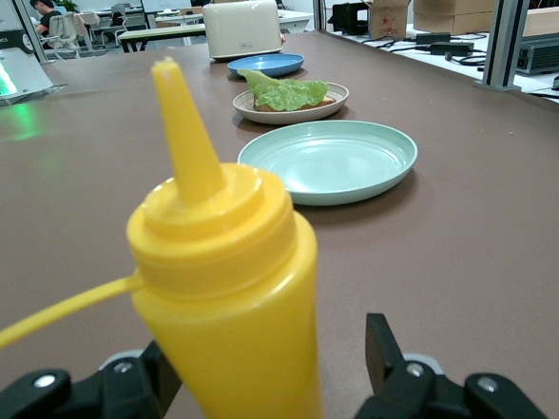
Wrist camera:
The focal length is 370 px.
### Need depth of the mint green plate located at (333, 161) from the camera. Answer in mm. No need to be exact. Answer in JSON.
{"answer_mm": 428}

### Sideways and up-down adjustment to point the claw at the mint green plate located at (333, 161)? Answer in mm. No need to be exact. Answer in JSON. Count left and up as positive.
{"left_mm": -44, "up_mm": 64}

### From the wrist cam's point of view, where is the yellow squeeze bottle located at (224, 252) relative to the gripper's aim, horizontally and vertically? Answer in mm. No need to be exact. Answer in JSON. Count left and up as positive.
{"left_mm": 8, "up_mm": 56}

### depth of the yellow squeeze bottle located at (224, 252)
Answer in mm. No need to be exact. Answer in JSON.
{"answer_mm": 81}

